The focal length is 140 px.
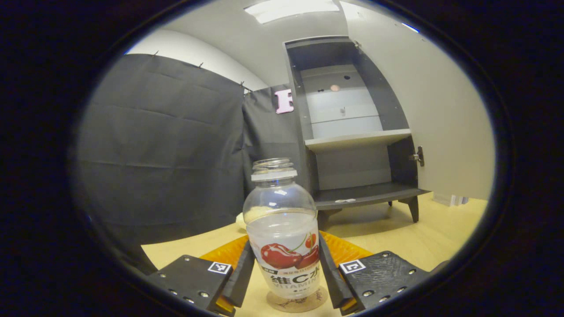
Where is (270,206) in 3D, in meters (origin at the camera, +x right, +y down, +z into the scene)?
(-0.008, 0.035, 0.092)

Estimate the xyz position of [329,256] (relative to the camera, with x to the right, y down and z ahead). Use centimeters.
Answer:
(3.6, 8.1, 7.7)

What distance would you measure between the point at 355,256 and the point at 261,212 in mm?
80

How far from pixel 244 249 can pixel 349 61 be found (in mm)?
1035

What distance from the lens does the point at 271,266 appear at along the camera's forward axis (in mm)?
80

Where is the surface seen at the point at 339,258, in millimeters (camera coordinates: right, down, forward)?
(41, 80, 71)

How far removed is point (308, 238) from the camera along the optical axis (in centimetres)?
8.5

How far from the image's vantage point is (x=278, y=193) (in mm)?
97

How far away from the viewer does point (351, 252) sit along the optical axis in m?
0.07

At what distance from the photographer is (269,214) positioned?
0.09 m

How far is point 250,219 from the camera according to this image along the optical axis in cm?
9.4

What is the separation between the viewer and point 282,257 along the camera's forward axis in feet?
0.26

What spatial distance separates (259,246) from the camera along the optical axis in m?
0.08

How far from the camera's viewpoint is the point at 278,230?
83 mm
